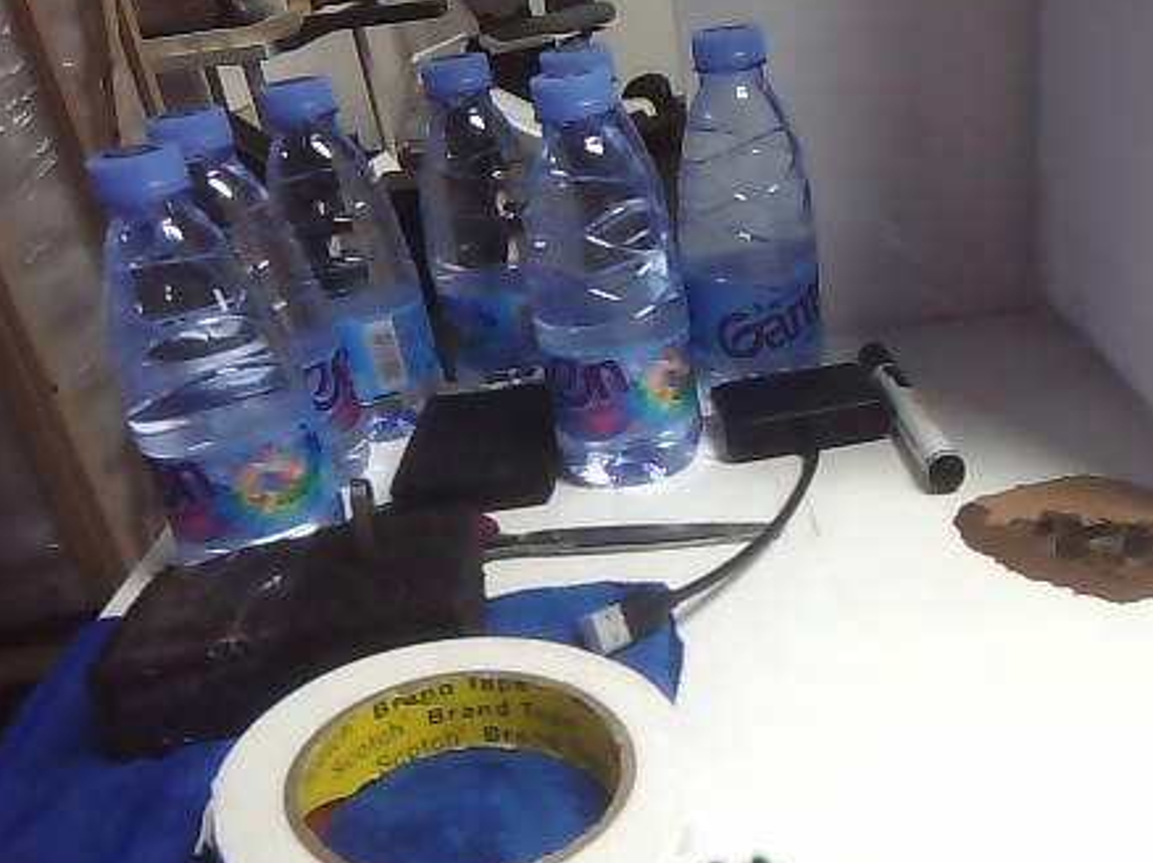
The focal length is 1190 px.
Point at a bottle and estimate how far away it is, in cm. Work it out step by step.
Pixel: (211, 377)
Opposite edges: (118, 371), (273, 319)
Apparent span = sqrt((273 - 118)^2 + (371 - 319)^2) = 163 px
Real span ≈ 5.8 cm
Depth = focal length * real span / apparent span = 1190 * 5.8 / 163 = 42.3 cm
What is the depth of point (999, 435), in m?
0.520
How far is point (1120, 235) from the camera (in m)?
0.502
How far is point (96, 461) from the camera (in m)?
1.744
